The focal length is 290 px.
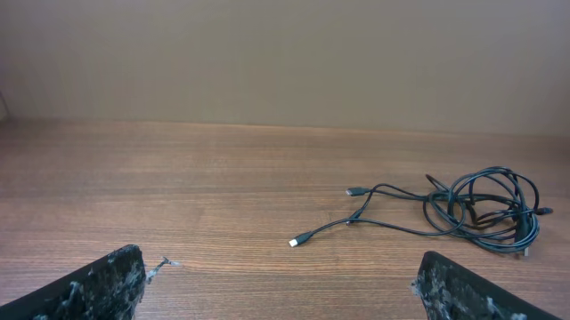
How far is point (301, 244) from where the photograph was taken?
331 mm

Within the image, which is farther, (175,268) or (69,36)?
(69,36)

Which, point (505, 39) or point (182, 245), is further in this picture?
point (505, 39)

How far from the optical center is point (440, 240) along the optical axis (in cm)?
34.9

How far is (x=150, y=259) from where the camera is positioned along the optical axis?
11.88 inches

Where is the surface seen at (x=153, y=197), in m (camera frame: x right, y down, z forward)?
(-0.178, 0.050, 0.389)

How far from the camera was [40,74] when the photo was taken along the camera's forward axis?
560mm

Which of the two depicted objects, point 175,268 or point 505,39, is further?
point 505,39

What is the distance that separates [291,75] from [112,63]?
1.138 feet

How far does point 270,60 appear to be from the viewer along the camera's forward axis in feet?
1.821

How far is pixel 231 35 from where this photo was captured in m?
0.531

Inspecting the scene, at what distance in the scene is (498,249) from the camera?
0.332 m

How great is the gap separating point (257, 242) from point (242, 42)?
14.96 inches

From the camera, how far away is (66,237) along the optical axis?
0.319m

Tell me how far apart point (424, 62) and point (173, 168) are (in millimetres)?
504

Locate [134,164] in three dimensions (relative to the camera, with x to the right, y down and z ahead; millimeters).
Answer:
(-241, 5, 460)

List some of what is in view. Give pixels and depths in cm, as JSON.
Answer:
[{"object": "plain beige wall", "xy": [285, 53], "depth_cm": 54.9}]

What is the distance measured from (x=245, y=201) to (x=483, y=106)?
554mm
